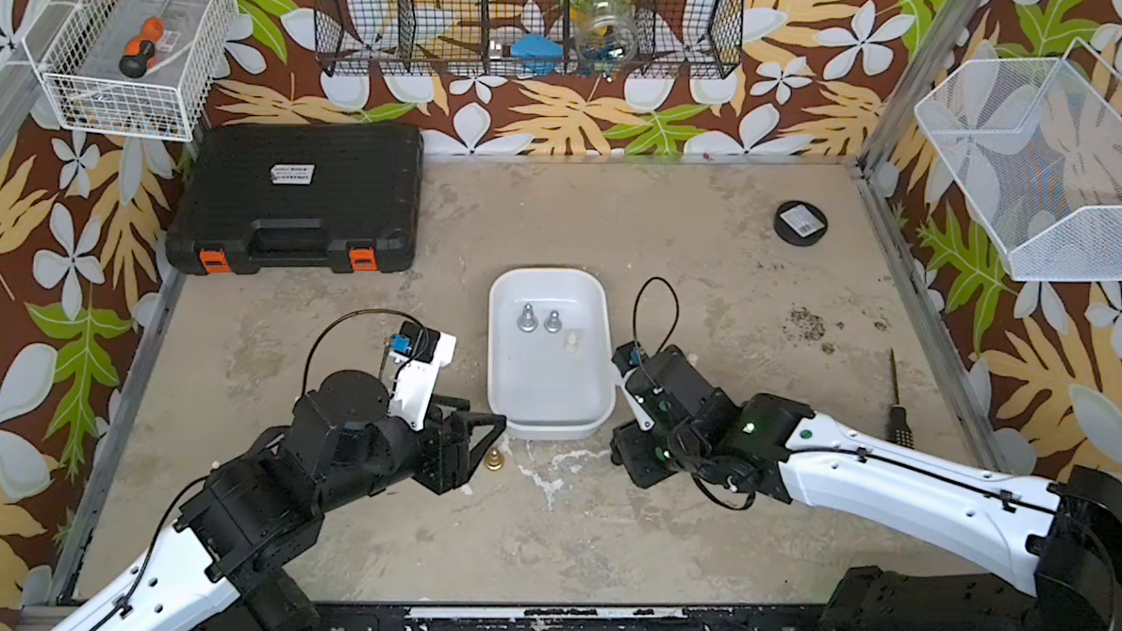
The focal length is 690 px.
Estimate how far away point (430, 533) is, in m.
0.840
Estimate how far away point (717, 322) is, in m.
1.027
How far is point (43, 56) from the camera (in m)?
0.766
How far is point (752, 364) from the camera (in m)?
0.987
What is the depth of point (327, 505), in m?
0.567
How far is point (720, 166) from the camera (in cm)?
124.0
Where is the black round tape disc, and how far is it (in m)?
(799, 222), 1.126 m
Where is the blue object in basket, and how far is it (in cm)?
(540, 54), 95.7 cm
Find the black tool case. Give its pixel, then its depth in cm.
(247, 197), 110.7 cm
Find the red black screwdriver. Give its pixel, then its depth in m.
(139, 52), 0.810 m
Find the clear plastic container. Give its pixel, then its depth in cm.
(606, 33), 99.9 cm
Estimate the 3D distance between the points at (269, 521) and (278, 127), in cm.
81.9
